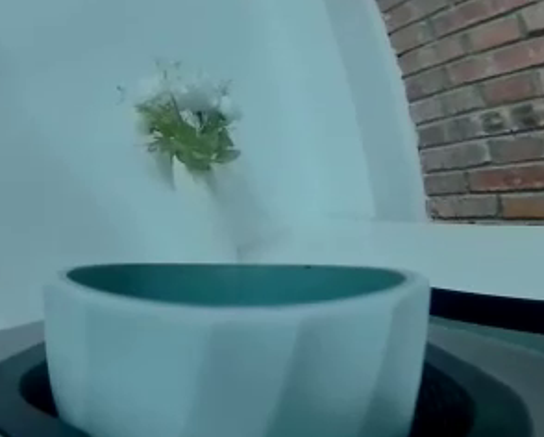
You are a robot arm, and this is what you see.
What depth does the camera see the point at (37, 284) at? Answer: approx. 34.3 cm
Relative to the camera, is the point at (332, 41) farther off than the point at (128, 106)? (Y/N) Answer: Y
For this photo, is the point at (348, 163) or the point at (45, 37) closer to the camera? Answer: the point at (45, 37)
